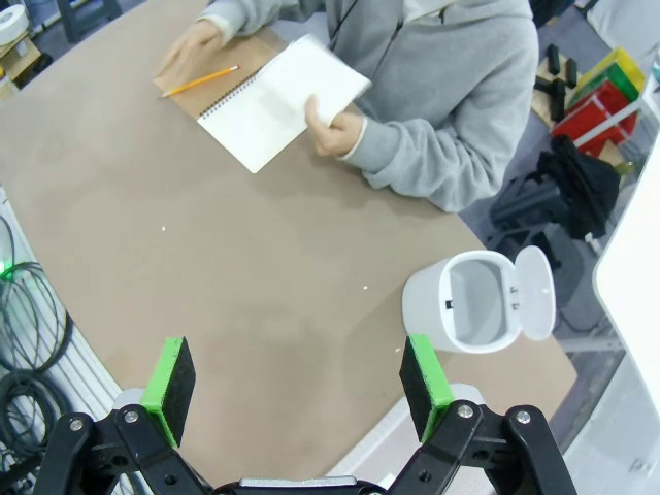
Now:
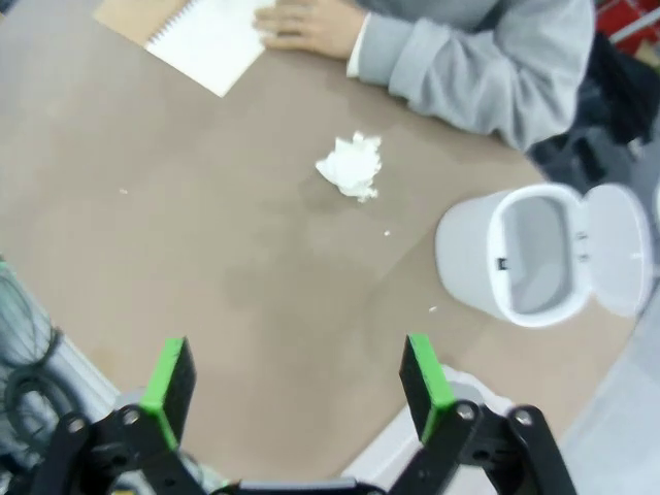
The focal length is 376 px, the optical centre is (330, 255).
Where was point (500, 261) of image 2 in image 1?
[448, 302]
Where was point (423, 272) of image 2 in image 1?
[391, 320]
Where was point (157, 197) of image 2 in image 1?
[188, 237]
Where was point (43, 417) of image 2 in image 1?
[31, 421]
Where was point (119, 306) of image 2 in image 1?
[140, 320]
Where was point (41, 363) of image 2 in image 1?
[40, 370]
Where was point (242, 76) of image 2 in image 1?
[267, 156]
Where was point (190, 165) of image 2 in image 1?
[218, 217]
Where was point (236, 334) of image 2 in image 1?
[238, 355]
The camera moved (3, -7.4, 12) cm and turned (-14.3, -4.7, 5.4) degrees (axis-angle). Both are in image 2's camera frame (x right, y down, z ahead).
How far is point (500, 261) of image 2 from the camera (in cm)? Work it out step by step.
In image 1: (448, 302)
Lens distortion: too large to triangulate
Estimated depth ≈ 31.5 cm
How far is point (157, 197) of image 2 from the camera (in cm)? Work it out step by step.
In image 1: (188, 237)
Lens distortion: too large to triangulate
Estimated depth ≈ 41.6 cm
